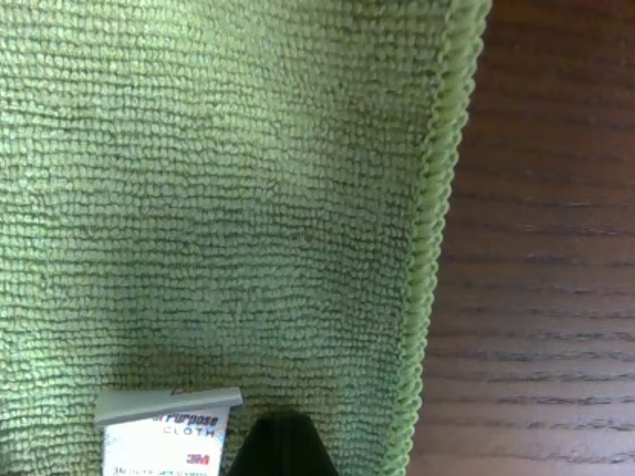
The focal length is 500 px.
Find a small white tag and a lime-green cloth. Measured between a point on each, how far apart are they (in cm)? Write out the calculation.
Small white tag: at (161, 466), depth ≈ 8.9 cm
Lime-green cloth: at (120, 185), depth ≈ 7.7 cm
Difference across the image ≈ 4.8 cm
Depth difference = 8.9 - 7.7 = 1.2 cm
Straight-line distance = √(difference across the image² + depth difference²) = √(4.8² + 1.2²) = 4.9 cm
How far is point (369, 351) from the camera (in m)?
0.091
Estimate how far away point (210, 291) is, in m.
0.083
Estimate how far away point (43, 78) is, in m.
0.072
